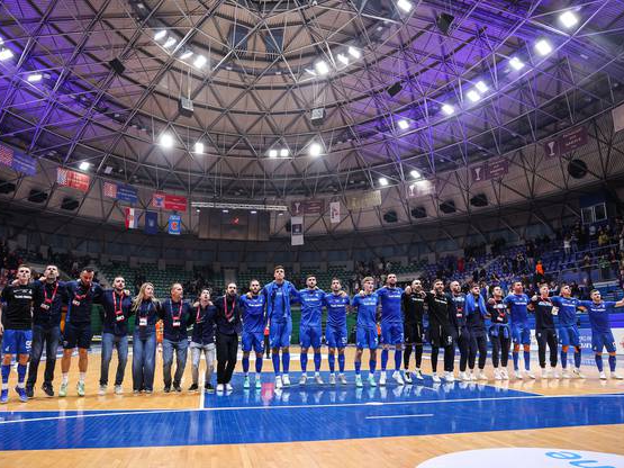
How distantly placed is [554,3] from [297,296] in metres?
21.2

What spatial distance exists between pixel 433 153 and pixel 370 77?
7.64 meters

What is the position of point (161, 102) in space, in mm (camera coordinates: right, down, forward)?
(-10819, -9398, 31107)

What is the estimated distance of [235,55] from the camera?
27.4 metres

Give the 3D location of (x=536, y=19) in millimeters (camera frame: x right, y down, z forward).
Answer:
(10551, -10060, 20844)

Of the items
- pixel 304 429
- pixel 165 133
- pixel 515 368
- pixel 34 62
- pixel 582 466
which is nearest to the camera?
pixel 582 466

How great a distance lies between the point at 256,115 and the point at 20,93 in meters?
15.4

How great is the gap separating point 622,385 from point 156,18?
83.2 ft

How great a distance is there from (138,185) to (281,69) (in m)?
17.0

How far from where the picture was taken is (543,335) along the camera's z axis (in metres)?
12.5

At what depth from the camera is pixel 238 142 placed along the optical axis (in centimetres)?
3485

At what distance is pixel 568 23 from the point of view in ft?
65.1

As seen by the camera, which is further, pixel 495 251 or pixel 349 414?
pixel 495 251

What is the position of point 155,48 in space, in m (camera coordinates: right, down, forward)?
(-9.39, -11.10, 26.02)

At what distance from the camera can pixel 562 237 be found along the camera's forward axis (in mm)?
31212

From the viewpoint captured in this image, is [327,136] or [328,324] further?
[327,136]

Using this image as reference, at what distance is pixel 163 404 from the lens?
8138 millimetres

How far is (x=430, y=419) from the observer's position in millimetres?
6873

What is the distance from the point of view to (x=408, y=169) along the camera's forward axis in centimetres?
3714

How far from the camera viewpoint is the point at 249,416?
698cm

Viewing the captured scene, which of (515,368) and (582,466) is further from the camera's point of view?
(515,368)

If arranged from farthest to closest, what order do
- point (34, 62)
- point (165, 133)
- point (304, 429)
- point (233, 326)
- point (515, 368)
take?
point (165, 133)
point (34, 62)
point (515, 368)
point (233, 326)
point (304, 429)

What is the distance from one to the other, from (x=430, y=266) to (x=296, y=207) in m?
14.1
